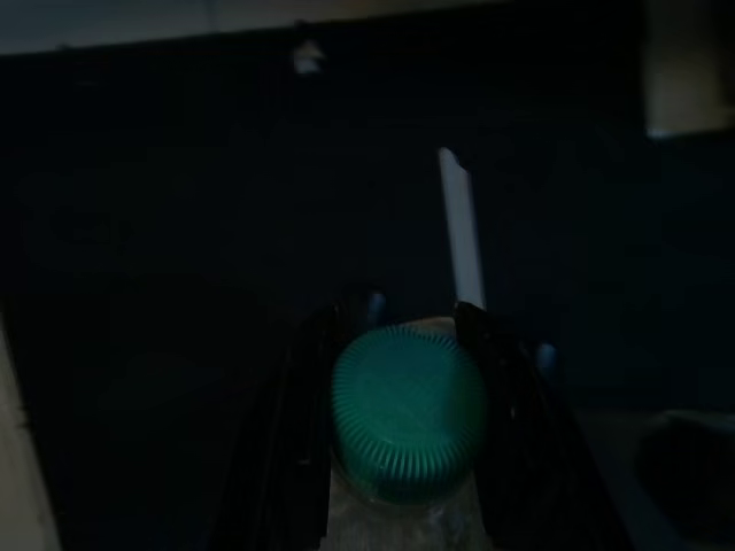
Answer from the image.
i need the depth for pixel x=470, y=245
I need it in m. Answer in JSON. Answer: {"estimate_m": 0.636}
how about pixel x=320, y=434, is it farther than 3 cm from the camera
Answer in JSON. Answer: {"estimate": true}
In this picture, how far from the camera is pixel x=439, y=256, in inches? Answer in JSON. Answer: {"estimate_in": 24.6}
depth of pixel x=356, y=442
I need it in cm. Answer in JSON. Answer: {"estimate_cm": 7.3}
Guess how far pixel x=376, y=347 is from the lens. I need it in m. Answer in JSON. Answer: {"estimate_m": 0.083}
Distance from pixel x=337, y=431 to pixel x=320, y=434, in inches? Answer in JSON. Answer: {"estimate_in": 0.1}
